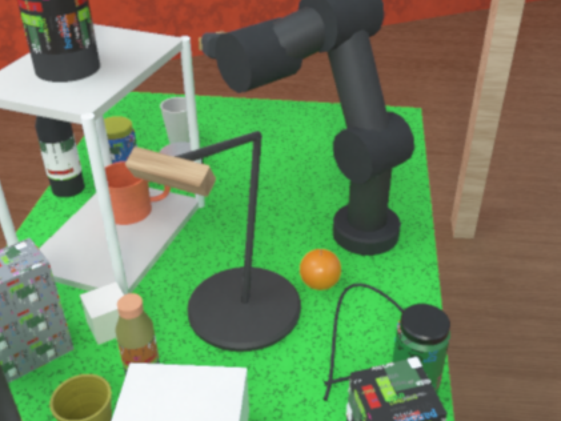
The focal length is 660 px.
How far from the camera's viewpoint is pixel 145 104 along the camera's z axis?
1.52m

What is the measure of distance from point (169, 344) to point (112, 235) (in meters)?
0.17

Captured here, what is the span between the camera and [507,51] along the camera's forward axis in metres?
1.89

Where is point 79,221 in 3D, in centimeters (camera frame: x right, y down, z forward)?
(-34.4, 1.9, 114.9)

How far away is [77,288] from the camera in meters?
1.04

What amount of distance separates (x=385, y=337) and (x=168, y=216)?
0.44 metres

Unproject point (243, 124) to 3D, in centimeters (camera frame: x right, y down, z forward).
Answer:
(-8.0, -18.6, 144.2)

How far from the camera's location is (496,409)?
1.75 m

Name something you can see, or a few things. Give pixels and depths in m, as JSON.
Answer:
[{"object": "bottle", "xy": [135, 333], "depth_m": 0.816}, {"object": "cup", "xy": [176, 119], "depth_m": 1.311}, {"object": "mug", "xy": [131, 197], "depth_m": 1.112}]

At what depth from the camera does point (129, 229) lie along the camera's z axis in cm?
113.0

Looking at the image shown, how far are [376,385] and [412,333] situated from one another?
16.5cm

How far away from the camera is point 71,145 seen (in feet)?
3.88

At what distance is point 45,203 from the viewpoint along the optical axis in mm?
1215

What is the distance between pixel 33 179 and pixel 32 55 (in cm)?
185.7

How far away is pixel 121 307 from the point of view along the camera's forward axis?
2.638ft
